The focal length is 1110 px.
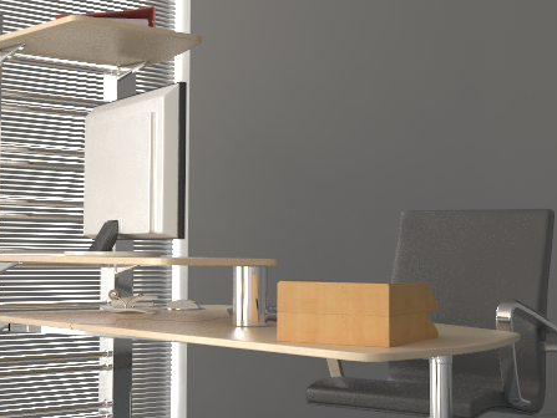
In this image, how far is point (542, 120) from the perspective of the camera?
21.1 feet

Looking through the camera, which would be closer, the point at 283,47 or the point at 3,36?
the point at 3,36

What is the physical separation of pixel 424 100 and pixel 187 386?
204 cm

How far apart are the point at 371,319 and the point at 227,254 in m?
2.67

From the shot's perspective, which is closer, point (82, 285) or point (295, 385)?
point (82, 285)

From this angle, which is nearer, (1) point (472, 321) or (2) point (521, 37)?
(1) point (472, 321)

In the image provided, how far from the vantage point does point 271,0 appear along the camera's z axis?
4955 millimetres

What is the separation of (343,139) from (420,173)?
584 mm

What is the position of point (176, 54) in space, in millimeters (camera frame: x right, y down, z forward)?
(-286, -436, 3083)

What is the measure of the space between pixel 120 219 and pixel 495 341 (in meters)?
0.98

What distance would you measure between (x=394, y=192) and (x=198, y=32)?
1.41m

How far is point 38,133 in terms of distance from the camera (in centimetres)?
416

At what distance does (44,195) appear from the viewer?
4.17 meters

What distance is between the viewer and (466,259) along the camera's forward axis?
11.4 feet

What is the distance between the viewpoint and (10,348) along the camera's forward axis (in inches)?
159

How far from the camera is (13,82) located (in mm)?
4083

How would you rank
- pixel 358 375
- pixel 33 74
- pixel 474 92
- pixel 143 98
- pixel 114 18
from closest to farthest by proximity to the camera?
1. pixel 143 98
2. pixel 114 18
3. pixel 33 74
4. pixel 358 375
5. pixel 474 92

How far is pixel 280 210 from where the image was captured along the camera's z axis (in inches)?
195

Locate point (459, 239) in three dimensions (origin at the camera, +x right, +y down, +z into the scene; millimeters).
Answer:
(558, 94, 3531)

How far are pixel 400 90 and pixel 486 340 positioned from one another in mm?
3380

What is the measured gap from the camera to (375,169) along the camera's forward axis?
5.42m

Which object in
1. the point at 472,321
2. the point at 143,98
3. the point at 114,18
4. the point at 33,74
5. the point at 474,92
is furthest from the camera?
the point at 474,92

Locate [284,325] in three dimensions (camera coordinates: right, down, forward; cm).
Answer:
(1, 23, 216)
